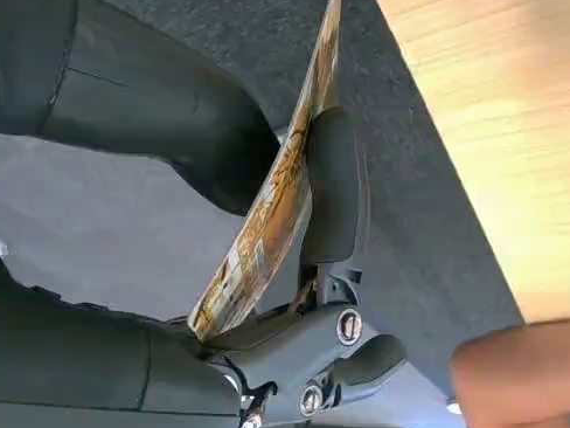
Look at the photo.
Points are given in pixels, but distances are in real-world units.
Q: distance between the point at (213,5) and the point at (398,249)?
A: Approx. 113.4 cm
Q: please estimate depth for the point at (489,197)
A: Approx. 32.7 cm
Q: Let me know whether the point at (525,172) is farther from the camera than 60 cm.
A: No
